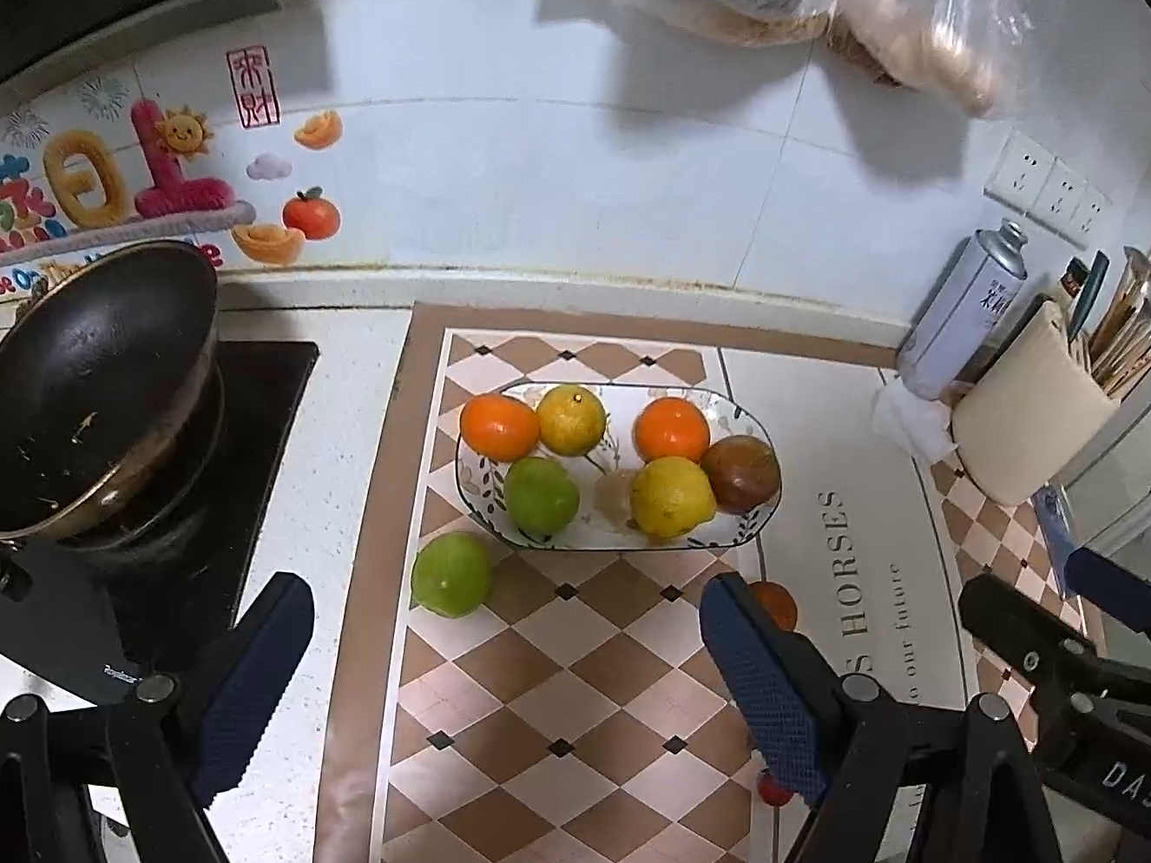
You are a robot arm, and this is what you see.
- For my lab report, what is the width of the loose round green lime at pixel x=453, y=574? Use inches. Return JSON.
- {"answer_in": 2.3}
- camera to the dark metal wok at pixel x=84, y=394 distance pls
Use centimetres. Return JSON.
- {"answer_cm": 41.5}
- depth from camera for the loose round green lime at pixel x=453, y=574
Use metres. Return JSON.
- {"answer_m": 0.351}
